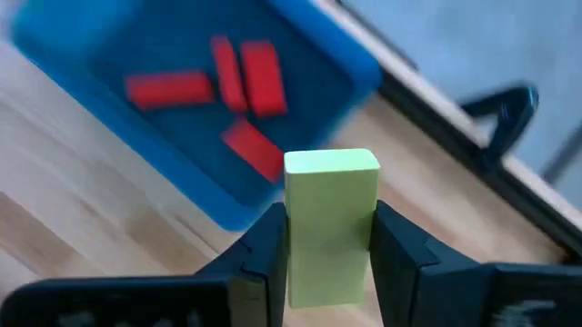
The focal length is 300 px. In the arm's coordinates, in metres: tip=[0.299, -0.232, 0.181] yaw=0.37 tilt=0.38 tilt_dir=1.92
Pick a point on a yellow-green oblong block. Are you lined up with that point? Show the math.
Yellow-green oblong block: at (331, 222)
Going straight down, the gripper lands at: (324, 214)
Error right in the image: about 0.001 m
Error up in the image: about 0.001 m
Image right, in the arm's axes = (cos(yaw), sin(yaw)) = (cos(0.37), sin(0.37)) = (0.932, 0.362)
Image up, in the arm's axes = (-sin(yaw), cos(yaw)) = (-0.362, 0.932)
Move = error right * image right + error up * image up = 0.001 * (0.932, 0.362) + 0.001 * (-0.362, 0.932) = (0.001, 0.001) m
New position = tip + move = (0.299, -0.232) + (0.001, 0.001) = (0.300, -0.231) m
Distance to move = sqrt(0.001^2 + 0.001^2) = 0.001 m
Lined up (within 0.02 m)? 0.001 < 0.02, so yes
